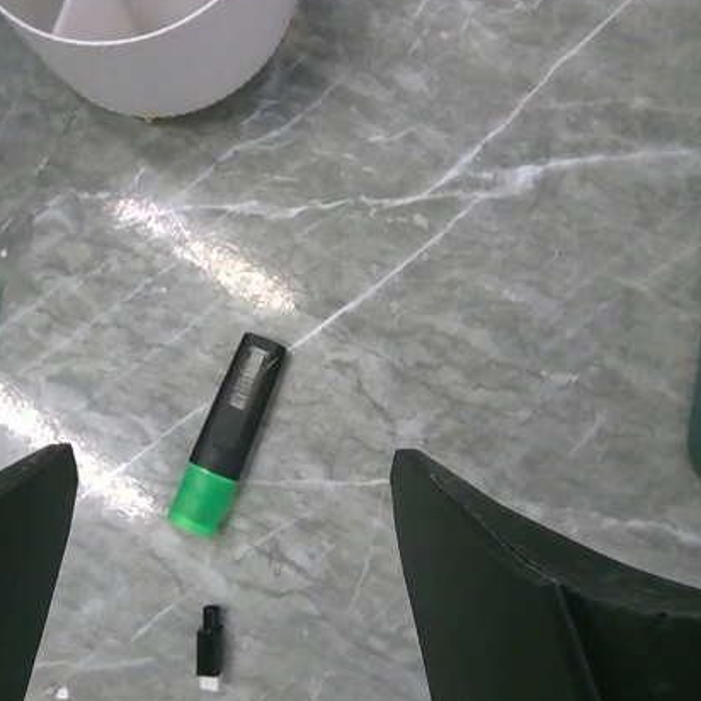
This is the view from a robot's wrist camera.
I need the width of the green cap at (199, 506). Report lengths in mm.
28 mm
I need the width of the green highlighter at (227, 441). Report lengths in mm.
27 mm
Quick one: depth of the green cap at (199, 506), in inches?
13.2 in
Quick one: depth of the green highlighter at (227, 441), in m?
0.337 m
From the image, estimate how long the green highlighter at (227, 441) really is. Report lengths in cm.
10.4 cm
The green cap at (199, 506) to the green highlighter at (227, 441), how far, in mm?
35 mm
